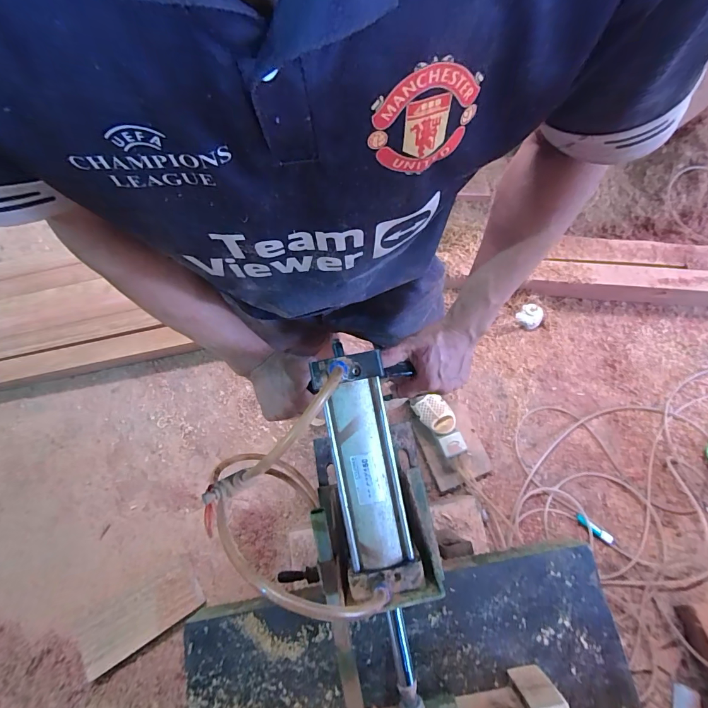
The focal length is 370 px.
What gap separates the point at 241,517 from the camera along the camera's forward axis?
1.18m

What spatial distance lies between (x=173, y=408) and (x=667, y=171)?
2017 millimetres

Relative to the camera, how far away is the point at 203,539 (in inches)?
45.87

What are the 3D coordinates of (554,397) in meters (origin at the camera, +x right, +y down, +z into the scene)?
(0.676, 0.145, 1.236)

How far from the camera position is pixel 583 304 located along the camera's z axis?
4.350 ft

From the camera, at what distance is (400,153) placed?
0.21 meters

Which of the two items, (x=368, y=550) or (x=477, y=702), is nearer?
(x=368, y=550)

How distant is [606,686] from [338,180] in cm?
62.2

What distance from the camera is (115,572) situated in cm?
113.3

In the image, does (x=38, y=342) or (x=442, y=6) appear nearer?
(x=442, y=6)

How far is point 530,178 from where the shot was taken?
36.7cm

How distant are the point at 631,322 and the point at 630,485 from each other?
560mm

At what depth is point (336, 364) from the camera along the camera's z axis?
14.18 inches

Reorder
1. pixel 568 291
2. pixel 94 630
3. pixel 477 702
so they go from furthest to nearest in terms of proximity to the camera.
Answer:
pixel 568 291 > pixel 94 630 > pixel 477 702

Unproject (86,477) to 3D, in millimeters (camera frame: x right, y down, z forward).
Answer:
(-881, 408, 1208)

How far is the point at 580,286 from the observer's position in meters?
1.27

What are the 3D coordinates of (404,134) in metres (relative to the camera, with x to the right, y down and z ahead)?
(0.028, -0.121, 0.202)

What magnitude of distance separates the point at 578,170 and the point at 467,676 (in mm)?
570

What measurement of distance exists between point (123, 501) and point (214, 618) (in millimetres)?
937

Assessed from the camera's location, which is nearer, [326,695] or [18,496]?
[326,695]

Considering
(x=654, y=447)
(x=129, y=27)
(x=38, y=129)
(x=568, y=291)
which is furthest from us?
(x=568, y=291)

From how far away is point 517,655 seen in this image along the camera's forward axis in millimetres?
443

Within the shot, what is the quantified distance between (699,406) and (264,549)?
1477 millimetres
